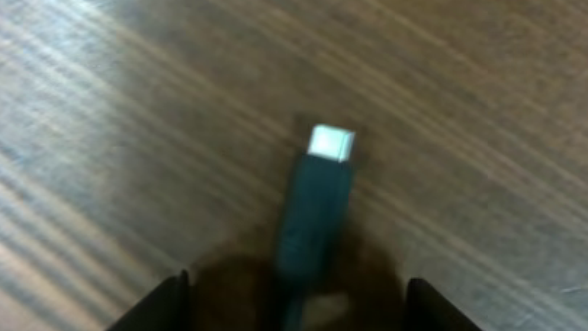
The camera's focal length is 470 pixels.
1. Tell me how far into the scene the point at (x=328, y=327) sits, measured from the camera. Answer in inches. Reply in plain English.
The point at (x=328, y=327) sits 4.0 in from the camera.
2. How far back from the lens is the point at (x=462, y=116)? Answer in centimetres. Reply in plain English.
The camera sees the point at (x=462, y=116) at a depth of 10.2 cm.
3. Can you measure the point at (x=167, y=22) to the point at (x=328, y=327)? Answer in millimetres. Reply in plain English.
A straight line from the point at (x=167, y=22) to the point at (x=328, y=327) would be 74 mm long.
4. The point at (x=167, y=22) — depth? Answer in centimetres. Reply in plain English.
The estimated depth of the point at (x=167, y=22) from the camera is 10.2 cm.
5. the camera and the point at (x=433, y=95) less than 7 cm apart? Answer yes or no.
no
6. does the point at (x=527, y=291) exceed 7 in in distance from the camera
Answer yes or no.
no
